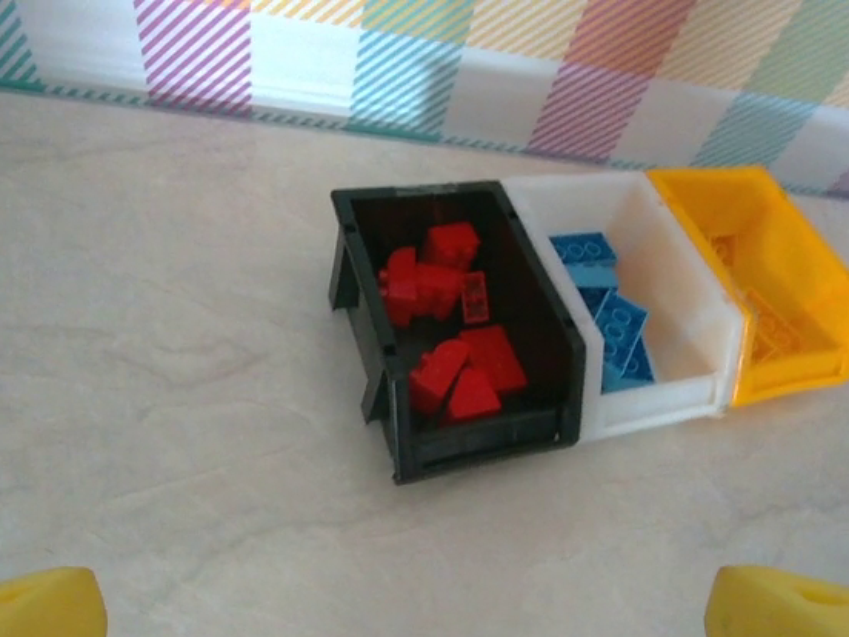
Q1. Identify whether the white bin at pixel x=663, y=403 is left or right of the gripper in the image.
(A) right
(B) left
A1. A

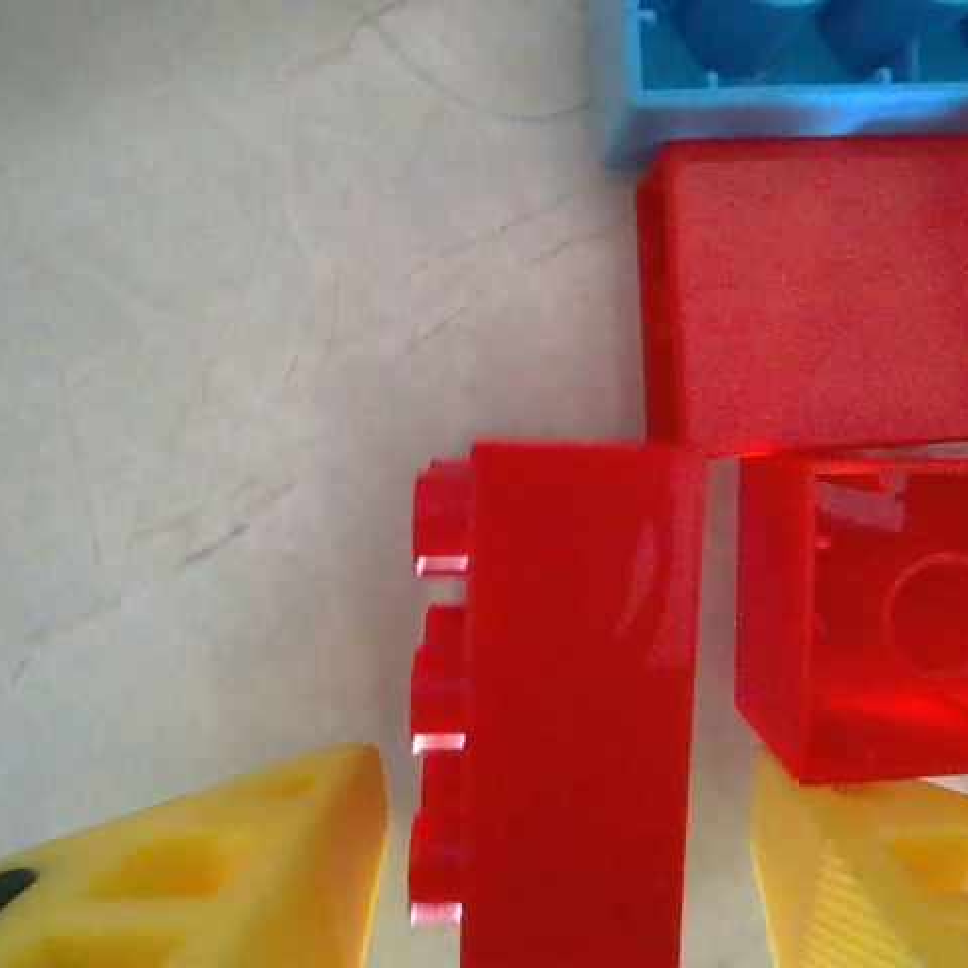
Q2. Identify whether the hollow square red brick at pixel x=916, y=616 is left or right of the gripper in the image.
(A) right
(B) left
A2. A

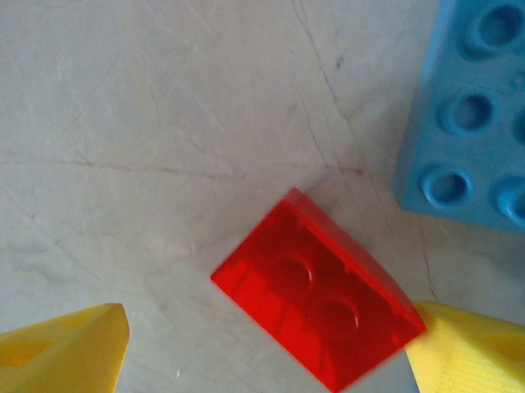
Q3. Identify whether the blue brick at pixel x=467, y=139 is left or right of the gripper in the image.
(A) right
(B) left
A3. A

